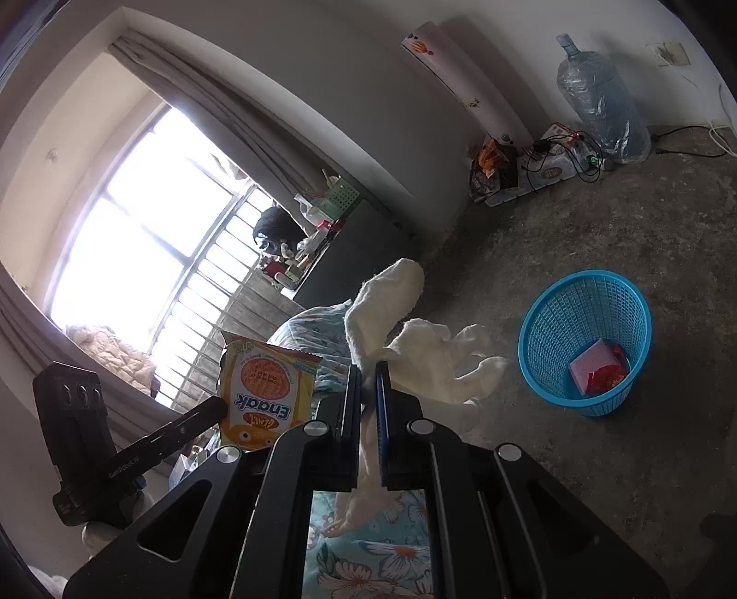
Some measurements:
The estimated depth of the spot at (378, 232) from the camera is 4 feet.
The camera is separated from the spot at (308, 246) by 4 feet.
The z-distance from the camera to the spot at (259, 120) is 4 feet.
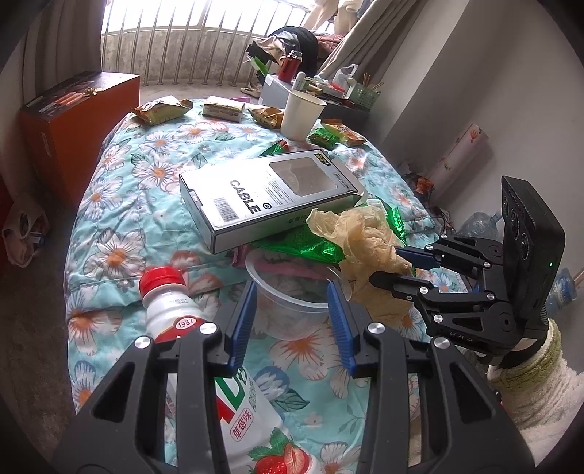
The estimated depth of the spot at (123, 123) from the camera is 1 foot.
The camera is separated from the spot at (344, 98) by 4 feet.
